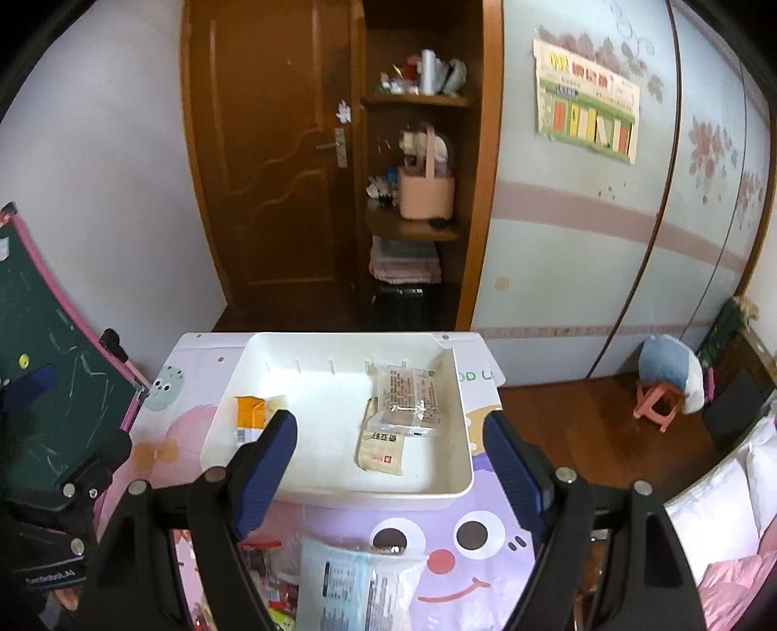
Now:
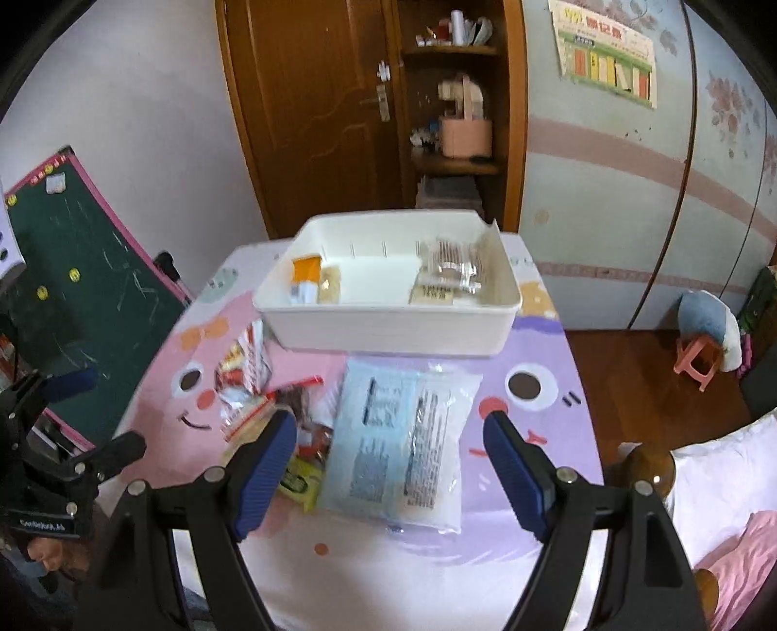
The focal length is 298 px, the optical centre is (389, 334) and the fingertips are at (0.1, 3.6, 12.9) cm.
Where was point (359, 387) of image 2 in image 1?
[316, 564]
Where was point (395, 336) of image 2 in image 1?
[345, 502]
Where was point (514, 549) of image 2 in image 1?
out of view
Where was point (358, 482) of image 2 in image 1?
out of view
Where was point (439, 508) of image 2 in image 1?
out of view
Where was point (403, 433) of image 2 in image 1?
[358, 605]
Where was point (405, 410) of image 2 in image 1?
[358, 588]
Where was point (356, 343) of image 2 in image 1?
[308, 501]
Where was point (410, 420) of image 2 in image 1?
[364, 596]
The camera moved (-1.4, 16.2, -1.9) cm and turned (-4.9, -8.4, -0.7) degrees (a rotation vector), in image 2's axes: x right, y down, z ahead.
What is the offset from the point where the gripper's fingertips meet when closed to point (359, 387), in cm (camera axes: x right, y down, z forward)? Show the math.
Same point in image 1: (316, 564)
Lens distortion: too large to triangulate
Estimated depth ≈ 27.0 cm
Right of the camera = (x − centre x) × depth ÷ focal length = (359 − 389) × 27.0 ÷ 298 = -2.7 cm
Down from the camera = (y − centre y) × depth ÷ focal length = (387 − 334) × 27.0 ÷ 298 = 4.8 cm
From the fingertips = (right, down, depth) − fingertips = (-2.7, 4.8, 27.0) − (0.1, 3.6, 12.9) = (-2.8, 1.2, 14.1) cm
Is that point where the fingertips would close? no
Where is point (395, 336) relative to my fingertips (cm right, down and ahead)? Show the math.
Same point in image 1: (345, 502)
Lens distortion: too large to triangulate
Estimated depth ≈ 33.4 cm
Right of the camera = (x − centre x) × depth ÷ focal length = (395 − 389) × 33.4 ÷ 298 = 0.7 cm
Down from the camera = (y − centre y) × depth ÷ focal length = (336 − 334) × 33.4 ÷ 298 = 0.2 cm
From the fingertips = (right, down, depth) − fingertips = (0.7, 0.2, 33.4) − (0.1, 3.6, 12.9) = (0.6, -3.4, 20.5) cm
Is that point where the fingertips would close? no
